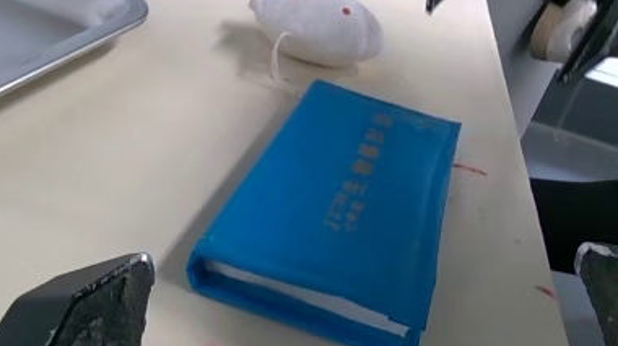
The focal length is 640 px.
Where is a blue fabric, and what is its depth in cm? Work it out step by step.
Position in the image: (335, 213)
Endpoints: (243, 182), (437, 247)
Apparent size = sqrt((437 - 243)**2 + (247 - 182)**2) = 205 px
Actual size ~ 8.0 cm
Depth = focal length * actual size / apparent size = 640 * 8.0 / 205 = 25.0 cm
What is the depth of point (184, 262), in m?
0.239
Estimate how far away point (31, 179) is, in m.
0.255
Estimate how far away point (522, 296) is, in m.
0.273
